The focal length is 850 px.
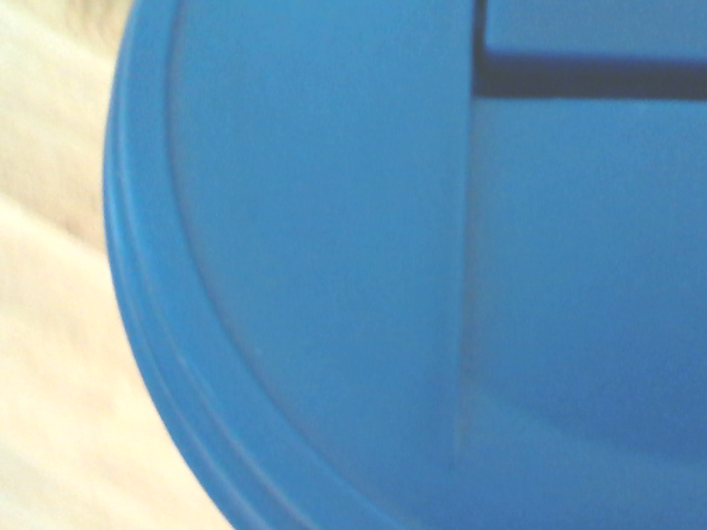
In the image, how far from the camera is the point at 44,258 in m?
0.45

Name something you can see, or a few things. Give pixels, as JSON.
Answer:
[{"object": "blurred blue lid", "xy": [502, 286]}]

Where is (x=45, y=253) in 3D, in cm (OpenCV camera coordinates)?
(-15.8, -0.6, 44.9)

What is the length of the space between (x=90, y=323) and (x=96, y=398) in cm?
3.9

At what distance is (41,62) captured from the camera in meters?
0.48

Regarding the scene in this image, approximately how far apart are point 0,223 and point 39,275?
37 mm

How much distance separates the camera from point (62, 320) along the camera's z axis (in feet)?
1.44

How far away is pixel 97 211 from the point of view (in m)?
0.46

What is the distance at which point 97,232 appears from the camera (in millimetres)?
452

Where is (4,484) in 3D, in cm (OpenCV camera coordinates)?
(-16.5, 10.4, 41.6)

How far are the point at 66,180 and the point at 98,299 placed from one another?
0.228 ft

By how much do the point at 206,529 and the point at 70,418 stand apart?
0.282 ft

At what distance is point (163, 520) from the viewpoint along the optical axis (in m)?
0.41

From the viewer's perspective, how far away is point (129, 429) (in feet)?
1.38

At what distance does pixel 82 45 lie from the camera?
1.591 feet
